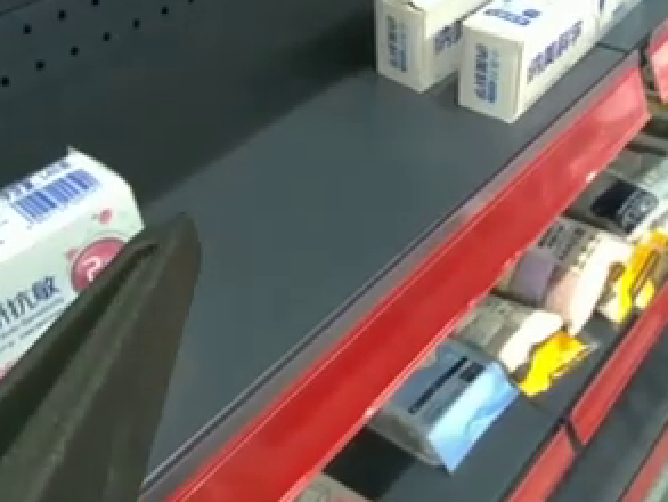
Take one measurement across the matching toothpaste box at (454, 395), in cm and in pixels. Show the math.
Actual size ≈ 12.8 cm
Endpoints: (408, 449), (488, 356)
Size in pixels = √((488 - 408)² + (449 - 356)²) = 123 px
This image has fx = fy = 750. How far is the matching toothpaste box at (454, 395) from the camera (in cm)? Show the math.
Depth = focal length · actual size / size in pixels = 750 · 12.8 / 123 = 78.0 cm
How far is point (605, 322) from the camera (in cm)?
87.8
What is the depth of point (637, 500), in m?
1.16
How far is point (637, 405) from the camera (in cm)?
127.0
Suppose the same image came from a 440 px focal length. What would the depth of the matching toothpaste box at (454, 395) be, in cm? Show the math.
Depth = focal length · actual size / size in pixels = 440 · 12.8 / 123 = 45.8 cm
